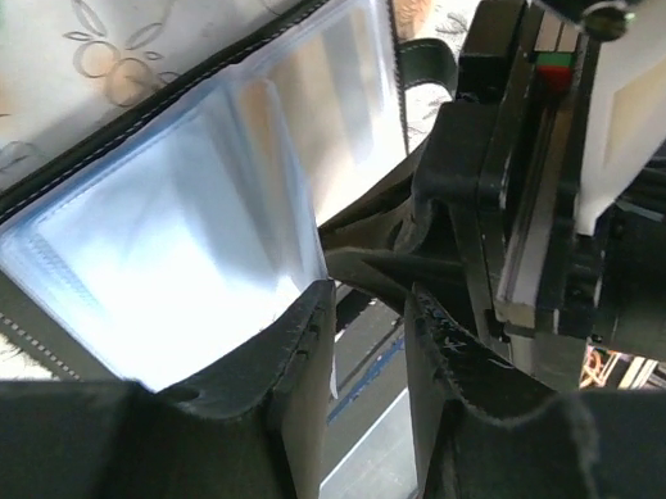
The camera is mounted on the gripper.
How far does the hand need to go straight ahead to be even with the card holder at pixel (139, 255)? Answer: About 0.018 metres.
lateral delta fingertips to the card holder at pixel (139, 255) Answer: 0.069 metres left.
